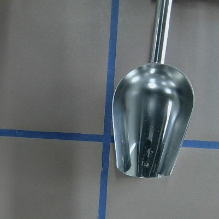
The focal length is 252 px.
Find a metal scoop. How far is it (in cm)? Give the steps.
Pixel: (152, 128)
Opposite edges: (153, 28), (153, 177)
Size in the image = 177 - 28 = 149 px
Real size: about 20.2 cm
Distance = focal length * real size / size in the image = 252 * 20.2 / 149 = 34.2 cm
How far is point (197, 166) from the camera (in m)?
0.340
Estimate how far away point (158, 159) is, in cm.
32.2
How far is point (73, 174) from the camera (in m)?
0.349
